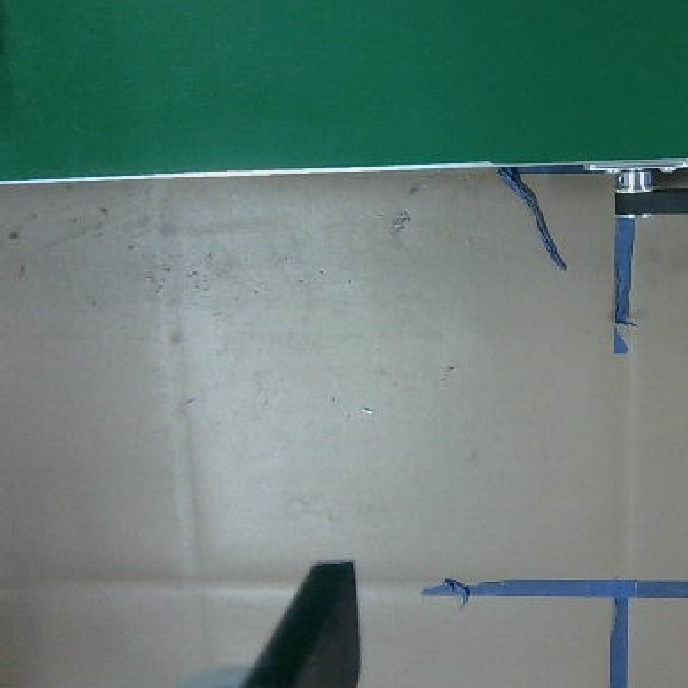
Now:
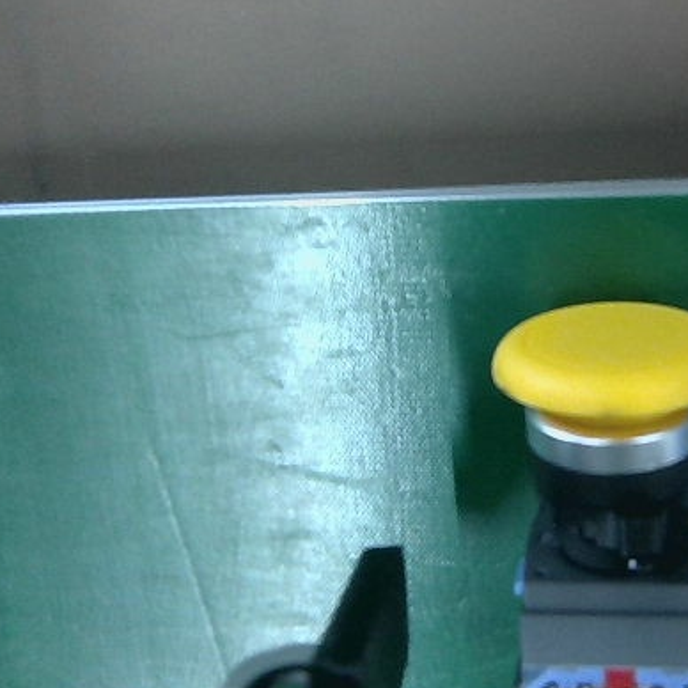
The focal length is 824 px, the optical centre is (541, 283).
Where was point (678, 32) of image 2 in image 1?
out of view
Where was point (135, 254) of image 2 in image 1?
out of view
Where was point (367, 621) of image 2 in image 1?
on the gripper
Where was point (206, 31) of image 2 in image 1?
out of view
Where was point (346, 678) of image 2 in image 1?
on the gripper
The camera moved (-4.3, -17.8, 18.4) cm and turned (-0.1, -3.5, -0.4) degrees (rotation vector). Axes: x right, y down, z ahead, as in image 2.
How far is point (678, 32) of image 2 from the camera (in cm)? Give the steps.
In image 1: out of view, so can't triangulate
Estimated depth ~ 20.9 cm
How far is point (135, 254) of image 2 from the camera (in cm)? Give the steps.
In image 1: out of view, so can't triangulate
Estimated depth ~ 16.2 cm
